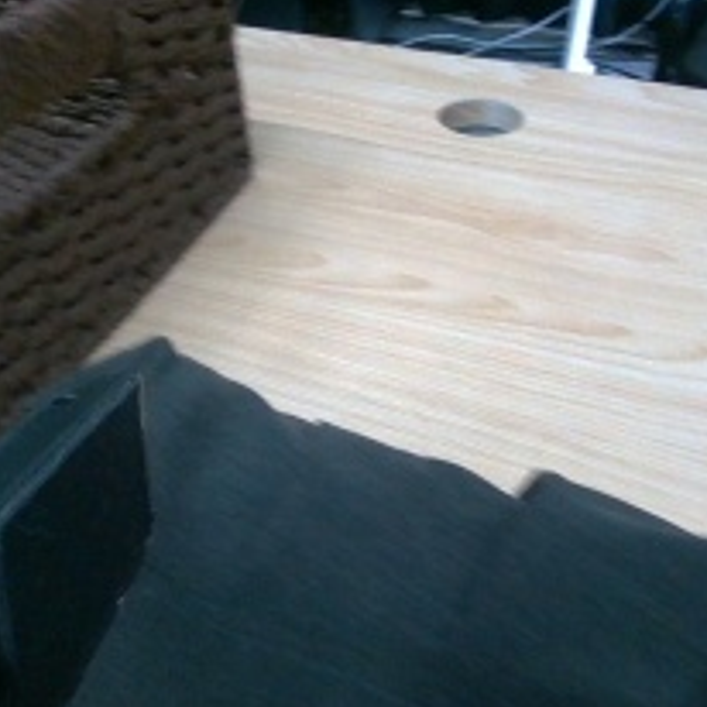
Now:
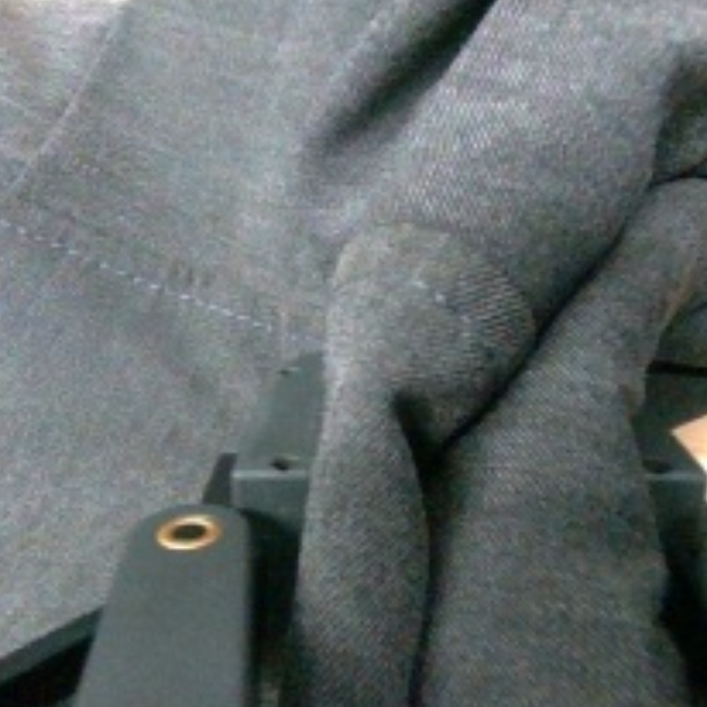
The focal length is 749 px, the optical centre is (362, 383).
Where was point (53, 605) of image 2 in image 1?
out of view
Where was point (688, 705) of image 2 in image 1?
on the gripper
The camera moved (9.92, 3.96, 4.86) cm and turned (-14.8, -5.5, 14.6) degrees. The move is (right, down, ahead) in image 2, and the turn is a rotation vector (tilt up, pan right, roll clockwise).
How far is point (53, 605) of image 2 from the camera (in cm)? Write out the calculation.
In image 1: out of view, so can't triangulate
Depth by eye ≈ 10.1 cm
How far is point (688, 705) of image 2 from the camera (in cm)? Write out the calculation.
In image 1: it moves with the camera, so can't triangulate
Depth by eye ≈ 6.2 cm
